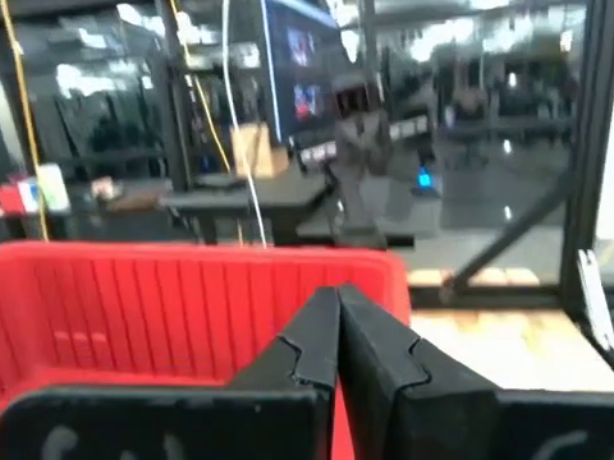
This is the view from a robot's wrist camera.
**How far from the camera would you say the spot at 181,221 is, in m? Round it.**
1.27 metres

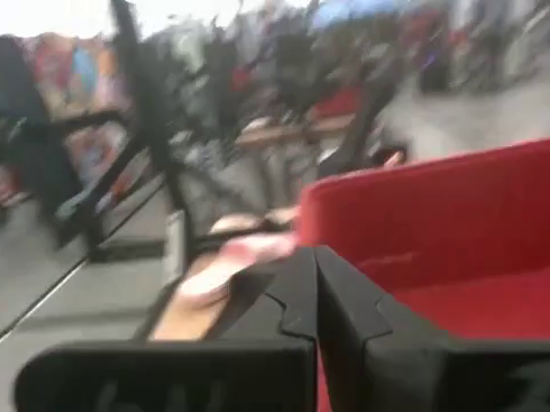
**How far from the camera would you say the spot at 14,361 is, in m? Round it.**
1.95 metres

